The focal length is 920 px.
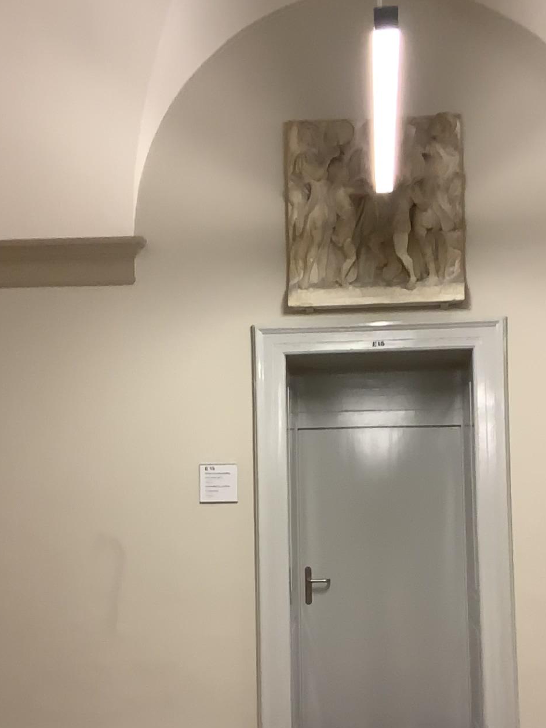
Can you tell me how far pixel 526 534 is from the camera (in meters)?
4.82

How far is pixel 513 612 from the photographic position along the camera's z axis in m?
4.77

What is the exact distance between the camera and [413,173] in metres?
4.37

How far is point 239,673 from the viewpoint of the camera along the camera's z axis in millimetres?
4902
